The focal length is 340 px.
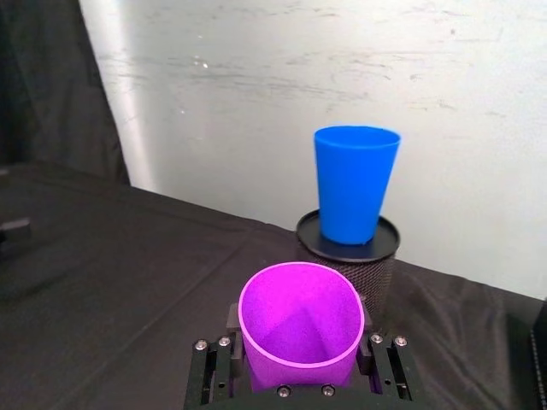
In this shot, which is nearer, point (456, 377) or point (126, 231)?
point (456, 377)

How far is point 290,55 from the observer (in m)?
0.669

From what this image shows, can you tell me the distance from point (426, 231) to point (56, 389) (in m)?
0.648

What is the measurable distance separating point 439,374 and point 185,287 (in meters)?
0.252

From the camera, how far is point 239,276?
0.380 m

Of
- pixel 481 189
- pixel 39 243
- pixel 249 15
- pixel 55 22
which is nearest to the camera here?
pixel 39 243

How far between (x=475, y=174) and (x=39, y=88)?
91.9 centimetres

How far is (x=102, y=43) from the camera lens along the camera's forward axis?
2.890 ft

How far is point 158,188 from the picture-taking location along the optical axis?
1.034 meters

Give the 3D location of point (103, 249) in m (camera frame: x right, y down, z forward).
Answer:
(-0.214, 0.057, 0.425)

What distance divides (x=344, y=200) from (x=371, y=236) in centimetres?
4.8

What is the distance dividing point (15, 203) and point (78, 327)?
0.349 m

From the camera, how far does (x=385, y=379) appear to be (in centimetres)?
12.1

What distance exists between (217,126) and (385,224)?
0.616m

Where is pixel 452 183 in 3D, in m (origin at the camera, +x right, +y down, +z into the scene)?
(0.334, -0.041, 0.622)

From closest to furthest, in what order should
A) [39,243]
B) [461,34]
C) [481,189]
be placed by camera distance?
[39,243]
[461,34]
[481,189]

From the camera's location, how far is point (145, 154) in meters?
0.994

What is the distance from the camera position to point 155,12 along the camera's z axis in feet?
2.544

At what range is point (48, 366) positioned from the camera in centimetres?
27.7

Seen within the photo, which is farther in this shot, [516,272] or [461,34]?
[516,272]

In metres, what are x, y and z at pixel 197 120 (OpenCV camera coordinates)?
(-0.189, -0.213, 0.846)

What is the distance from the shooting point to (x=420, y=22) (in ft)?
1.791
